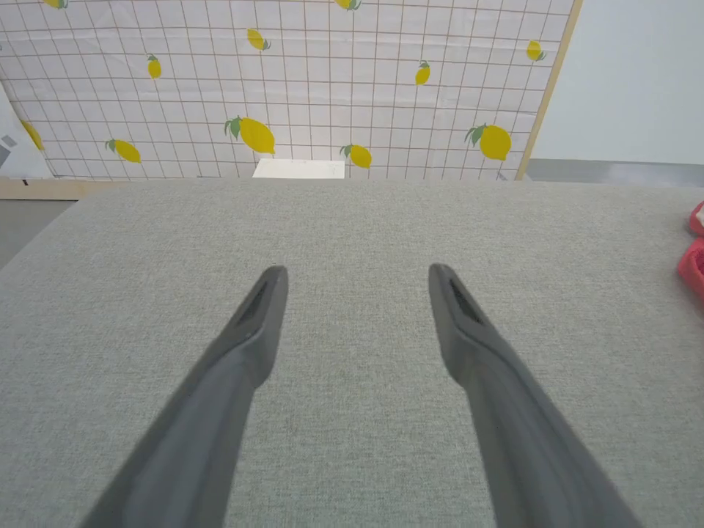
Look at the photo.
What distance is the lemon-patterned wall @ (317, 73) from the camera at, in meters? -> 0.758 m
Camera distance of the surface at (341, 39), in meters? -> 0.715 m
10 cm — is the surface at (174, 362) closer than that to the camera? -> no
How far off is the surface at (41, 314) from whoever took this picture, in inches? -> 9.8 in
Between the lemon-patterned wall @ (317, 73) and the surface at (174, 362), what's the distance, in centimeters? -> 72.1 cm
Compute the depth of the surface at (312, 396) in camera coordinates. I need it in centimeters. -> 20.4 cm
